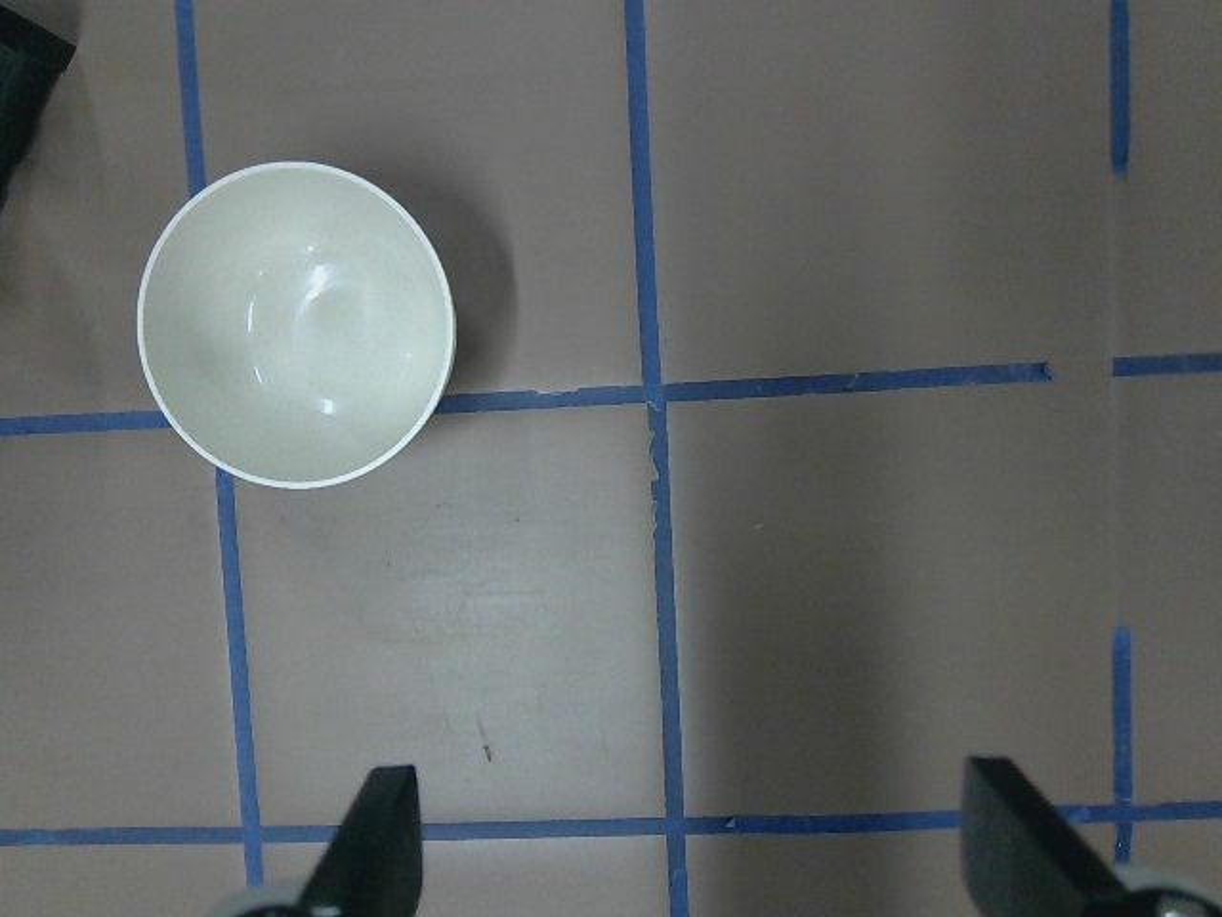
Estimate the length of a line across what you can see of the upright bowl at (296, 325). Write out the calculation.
Actual span ~ 15.4 cm
Edge pixels: (295, 163), (295, 490)
Span in pixels = 490 - 163 = 327 px
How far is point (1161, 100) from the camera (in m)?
0.443
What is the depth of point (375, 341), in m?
0.473
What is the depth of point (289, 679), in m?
0.494
